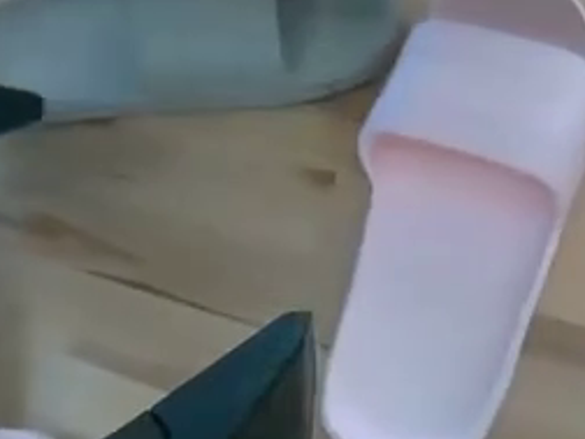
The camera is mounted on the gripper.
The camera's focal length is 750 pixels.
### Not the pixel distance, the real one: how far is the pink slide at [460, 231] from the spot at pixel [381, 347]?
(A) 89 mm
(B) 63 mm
B

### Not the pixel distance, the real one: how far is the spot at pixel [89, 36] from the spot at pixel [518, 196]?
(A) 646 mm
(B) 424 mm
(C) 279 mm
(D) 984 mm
C

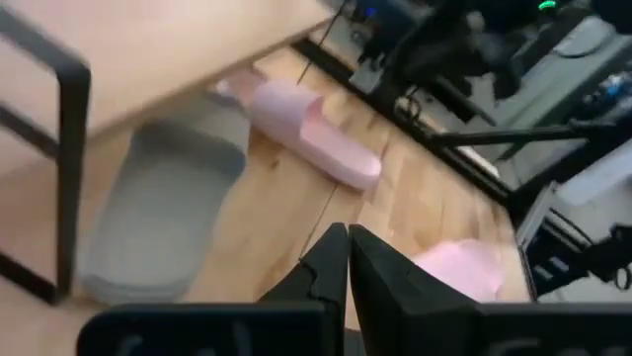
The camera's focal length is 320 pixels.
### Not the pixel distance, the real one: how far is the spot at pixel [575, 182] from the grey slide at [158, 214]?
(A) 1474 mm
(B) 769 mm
B

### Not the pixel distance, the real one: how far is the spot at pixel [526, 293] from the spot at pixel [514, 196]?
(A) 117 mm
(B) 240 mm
B

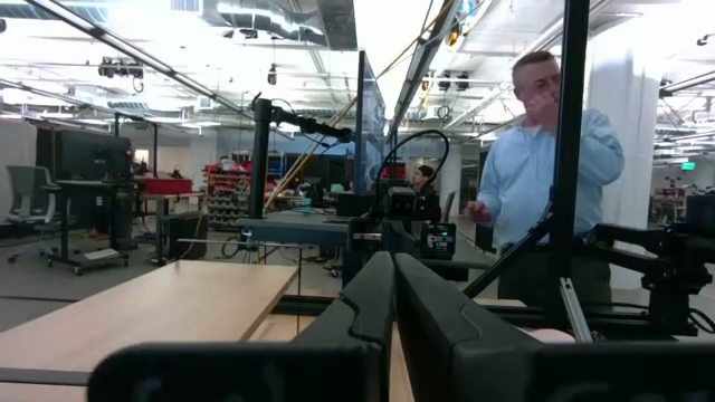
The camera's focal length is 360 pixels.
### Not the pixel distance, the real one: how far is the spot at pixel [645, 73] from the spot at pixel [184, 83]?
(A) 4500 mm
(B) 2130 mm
A

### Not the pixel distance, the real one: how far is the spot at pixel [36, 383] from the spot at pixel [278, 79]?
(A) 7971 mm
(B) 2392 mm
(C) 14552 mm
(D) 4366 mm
D

